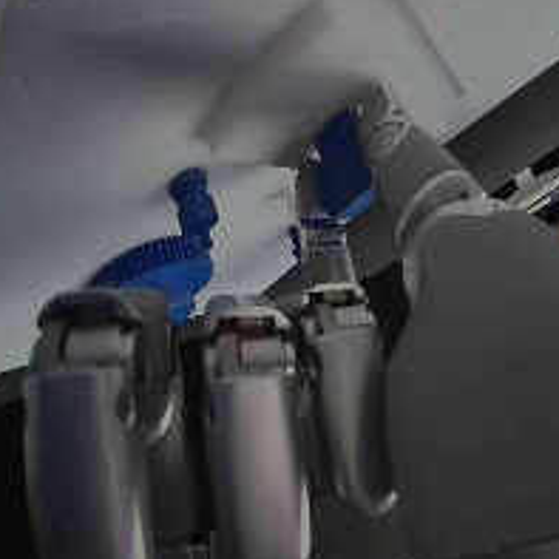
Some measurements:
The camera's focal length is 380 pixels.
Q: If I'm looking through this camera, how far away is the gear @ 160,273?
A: 15.9 cm
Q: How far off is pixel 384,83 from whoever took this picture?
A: 12.0 cm
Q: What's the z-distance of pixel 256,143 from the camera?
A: 12.2 cm
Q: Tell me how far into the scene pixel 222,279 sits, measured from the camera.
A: 25.0 cm
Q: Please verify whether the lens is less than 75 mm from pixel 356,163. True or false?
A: false
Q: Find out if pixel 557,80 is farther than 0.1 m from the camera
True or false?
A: true
